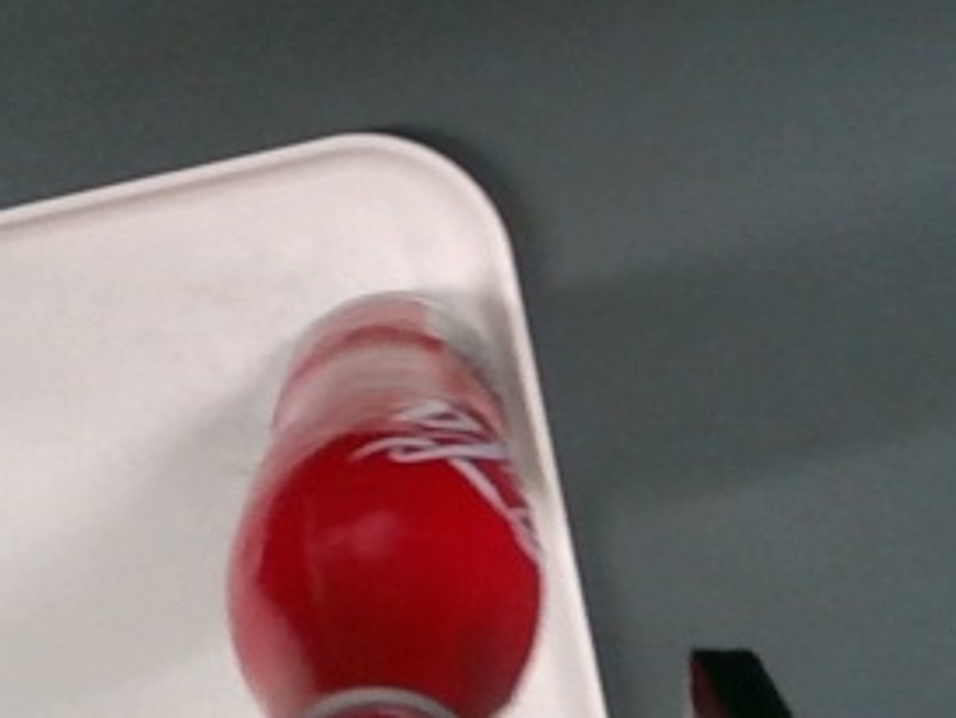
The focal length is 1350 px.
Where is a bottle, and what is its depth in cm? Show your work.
Pixel: (386, 548)
Endpoints: (236, 647), (530, 647)
Span in the image = 530 - 236 = 294 px
True span: about 4.5 cm
Distance = focal length * true span / span in the image = 1350 * 4.5 / 294 = 20.7 cm
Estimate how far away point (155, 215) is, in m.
0.318
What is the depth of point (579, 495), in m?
0.328
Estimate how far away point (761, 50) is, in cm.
31.3
